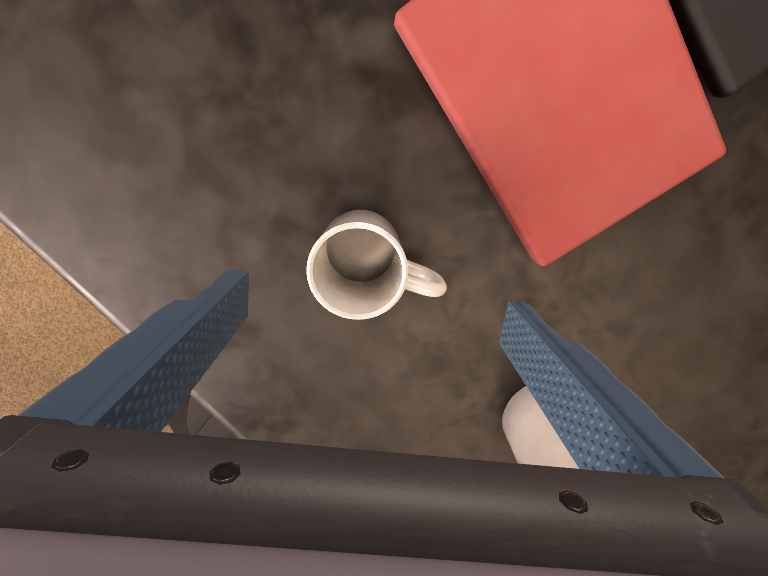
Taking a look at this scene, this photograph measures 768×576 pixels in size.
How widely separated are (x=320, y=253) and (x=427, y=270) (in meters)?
0.088

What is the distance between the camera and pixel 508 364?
396 millimetres

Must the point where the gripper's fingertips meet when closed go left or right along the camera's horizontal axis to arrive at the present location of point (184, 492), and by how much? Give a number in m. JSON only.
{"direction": "left", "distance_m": 0.027}

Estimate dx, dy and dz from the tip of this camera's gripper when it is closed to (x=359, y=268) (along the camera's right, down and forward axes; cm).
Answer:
(-1.8, -2.7, 14.7)

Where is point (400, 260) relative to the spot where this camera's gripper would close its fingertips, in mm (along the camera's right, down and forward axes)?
(14, -30, 84)

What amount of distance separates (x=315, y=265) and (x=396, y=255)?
7.2 centimetres

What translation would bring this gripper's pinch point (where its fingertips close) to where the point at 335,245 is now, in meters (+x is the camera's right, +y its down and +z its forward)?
(-0.038, -0.046, 0.140)

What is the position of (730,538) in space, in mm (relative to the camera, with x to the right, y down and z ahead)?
(57, 41, 67)

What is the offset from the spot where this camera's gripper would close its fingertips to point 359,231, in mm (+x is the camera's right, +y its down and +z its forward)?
(-18, -57, 137)

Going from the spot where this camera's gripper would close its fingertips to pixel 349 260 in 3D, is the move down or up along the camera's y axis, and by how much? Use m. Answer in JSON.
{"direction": "up", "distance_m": 0.034}

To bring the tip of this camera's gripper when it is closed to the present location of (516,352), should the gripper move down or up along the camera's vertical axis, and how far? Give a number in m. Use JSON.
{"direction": "down", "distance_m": 0.019}

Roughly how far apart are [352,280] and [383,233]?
9.3 centimetres

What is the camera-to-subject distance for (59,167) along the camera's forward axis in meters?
0.329

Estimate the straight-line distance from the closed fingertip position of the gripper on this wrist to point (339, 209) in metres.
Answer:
0.160

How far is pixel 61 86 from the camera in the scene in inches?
12.21

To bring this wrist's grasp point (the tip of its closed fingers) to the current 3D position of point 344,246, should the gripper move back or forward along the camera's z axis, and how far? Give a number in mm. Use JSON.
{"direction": "forward", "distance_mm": 141}

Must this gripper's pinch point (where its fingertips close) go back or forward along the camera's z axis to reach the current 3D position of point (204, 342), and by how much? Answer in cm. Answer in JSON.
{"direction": "back", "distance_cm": 5.7}

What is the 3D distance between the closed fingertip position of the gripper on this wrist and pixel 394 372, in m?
0.202

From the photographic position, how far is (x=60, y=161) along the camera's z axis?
328mm

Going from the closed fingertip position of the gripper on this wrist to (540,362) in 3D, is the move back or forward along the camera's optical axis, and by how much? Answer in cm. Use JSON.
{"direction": "back", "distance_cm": 4.4}
